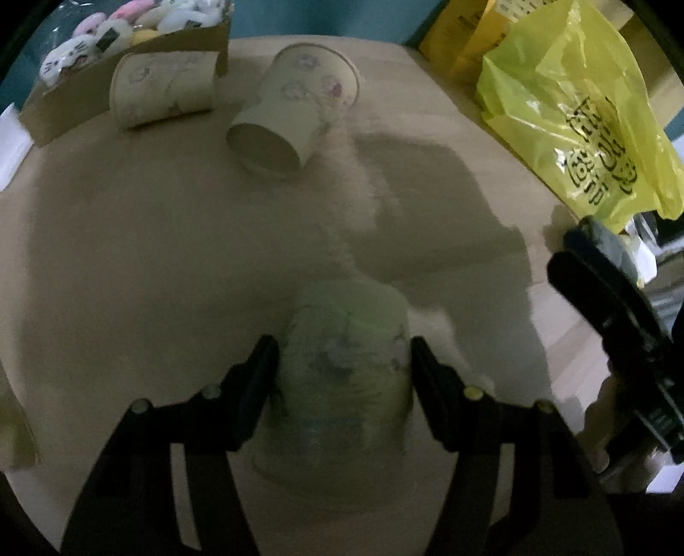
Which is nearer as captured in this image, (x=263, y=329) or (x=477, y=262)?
(x=263, y=329)

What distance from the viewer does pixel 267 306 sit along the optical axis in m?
0.140

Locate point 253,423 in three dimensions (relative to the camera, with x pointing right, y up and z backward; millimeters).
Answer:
(-28, -48, -74)

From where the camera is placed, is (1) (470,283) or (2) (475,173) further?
(2) (475,173)

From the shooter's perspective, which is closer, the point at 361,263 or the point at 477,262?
the point at 361,263

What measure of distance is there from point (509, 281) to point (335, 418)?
7.17 inches

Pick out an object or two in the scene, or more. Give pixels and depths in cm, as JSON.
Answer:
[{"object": "table", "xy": [170, 256], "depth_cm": 13.4}]

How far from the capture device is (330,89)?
0.425 feet

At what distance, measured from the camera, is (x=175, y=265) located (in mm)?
133

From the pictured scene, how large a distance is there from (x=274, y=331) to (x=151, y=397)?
0.086m

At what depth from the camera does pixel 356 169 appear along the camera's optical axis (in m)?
0.179

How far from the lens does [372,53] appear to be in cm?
24.5

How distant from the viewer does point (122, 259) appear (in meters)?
0.124

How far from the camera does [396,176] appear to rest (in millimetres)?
185

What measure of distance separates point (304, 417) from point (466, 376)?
4.94 inches

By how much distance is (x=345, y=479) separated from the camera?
0.070 meters

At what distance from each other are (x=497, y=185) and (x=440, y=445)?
0.765 ft

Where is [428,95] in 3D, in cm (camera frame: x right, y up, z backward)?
(10.1, 21.1, -23.6)
